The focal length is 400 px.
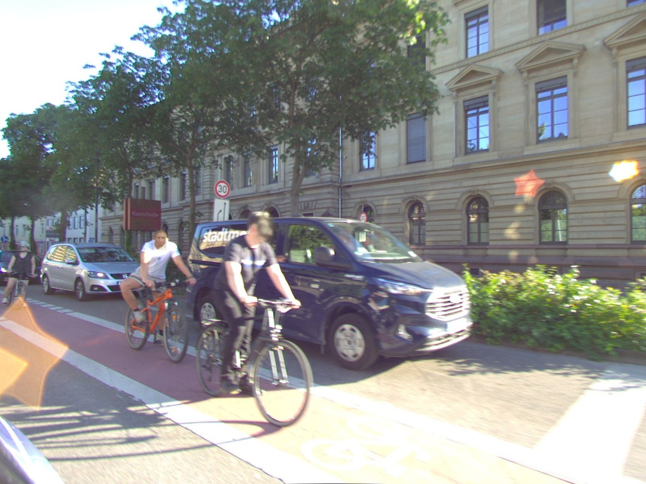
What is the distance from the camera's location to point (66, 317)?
9202mm

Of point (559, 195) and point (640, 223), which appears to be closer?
point (640, 223)

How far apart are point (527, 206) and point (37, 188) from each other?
28507mm

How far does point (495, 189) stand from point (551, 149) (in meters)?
2.91

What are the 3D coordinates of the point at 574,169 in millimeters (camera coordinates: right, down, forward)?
(10896, -3055, 17079)

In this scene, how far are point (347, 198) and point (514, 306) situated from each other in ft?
63.6

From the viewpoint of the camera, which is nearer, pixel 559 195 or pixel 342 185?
pixel 559 195

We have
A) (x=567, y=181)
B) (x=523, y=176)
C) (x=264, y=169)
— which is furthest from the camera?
(x=264, y=169)

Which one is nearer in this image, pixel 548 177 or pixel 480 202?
pixel 548 177

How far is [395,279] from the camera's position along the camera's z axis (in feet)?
15.1

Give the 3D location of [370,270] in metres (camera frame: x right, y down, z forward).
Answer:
(0.58, 0.34, 4.80)

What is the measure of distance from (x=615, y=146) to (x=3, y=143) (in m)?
32.2

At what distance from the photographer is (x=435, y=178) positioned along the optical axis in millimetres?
21426

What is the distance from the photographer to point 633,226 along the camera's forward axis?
52.9 ft

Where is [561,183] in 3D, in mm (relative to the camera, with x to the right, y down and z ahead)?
(10502, -2502, 17367)

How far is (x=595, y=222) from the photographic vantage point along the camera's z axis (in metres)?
16.5

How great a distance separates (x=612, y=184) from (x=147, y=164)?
2226cm

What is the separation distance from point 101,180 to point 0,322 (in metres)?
16.3

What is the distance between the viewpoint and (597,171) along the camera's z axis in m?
16.4

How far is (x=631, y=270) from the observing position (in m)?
15.5

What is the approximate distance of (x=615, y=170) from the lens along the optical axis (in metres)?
16.0

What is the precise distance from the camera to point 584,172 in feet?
55.1

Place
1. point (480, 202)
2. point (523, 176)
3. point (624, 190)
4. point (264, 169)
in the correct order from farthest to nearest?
point (264, 169) → point (480, 202) → point (523, 176) → point (624, 190)
